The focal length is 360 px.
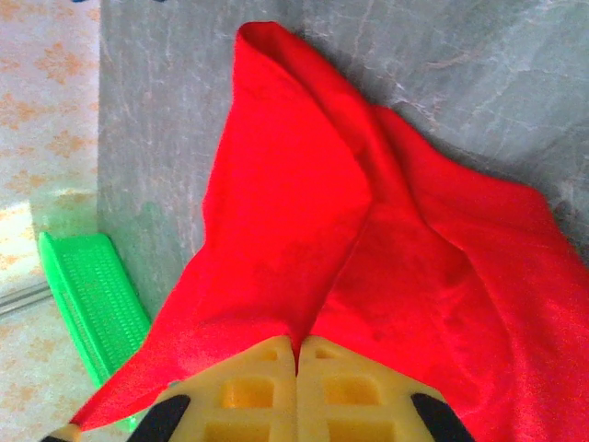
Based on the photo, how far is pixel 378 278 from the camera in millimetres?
206

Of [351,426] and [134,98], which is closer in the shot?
[351,426]

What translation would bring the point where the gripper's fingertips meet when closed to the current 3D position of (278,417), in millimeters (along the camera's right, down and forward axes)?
(-4, -3, -35)

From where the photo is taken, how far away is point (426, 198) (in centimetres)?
18.1

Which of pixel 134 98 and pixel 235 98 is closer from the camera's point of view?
pixel 235 98

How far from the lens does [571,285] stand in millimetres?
146

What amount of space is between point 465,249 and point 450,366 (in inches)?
2.80

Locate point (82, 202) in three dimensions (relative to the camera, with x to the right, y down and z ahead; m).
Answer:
(-0.416, -0.031, 0.687)

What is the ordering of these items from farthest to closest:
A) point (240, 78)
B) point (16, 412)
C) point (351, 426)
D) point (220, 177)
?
point (16, 412)
point (220, 177)
point (240, 78)
point (351, 426)

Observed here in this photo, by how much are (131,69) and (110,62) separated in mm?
59

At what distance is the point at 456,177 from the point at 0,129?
584mm

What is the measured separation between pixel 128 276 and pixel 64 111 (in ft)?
0.979

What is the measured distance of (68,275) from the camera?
0.585 meters

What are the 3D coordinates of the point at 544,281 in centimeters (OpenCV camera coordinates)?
(10.5, 2.7, 15.2)

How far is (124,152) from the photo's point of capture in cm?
49.3

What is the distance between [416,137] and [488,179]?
40 millimetres

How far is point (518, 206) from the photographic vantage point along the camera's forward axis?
6.14 inches

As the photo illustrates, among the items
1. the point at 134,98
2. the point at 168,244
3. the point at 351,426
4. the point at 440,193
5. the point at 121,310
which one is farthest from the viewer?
the point at 121,310

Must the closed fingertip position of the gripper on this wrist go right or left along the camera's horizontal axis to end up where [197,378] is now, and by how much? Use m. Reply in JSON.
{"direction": "left", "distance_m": 0.020}

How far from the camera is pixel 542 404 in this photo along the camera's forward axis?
16.1 centimetres

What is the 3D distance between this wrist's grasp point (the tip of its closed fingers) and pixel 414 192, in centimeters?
11.9

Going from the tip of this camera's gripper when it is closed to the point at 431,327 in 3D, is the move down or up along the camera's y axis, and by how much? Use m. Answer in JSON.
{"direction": "down", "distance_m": 0.025}

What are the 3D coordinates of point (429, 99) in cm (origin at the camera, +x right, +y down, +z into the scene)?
(6.5, -5.9, 17.8)

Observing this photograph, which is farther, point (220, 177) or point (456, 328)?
point (220, 177)

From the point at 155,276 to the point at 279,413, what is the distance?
0.547 metres

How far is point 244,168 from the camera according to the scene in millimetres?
237

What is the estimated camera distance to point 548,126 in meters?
0.147
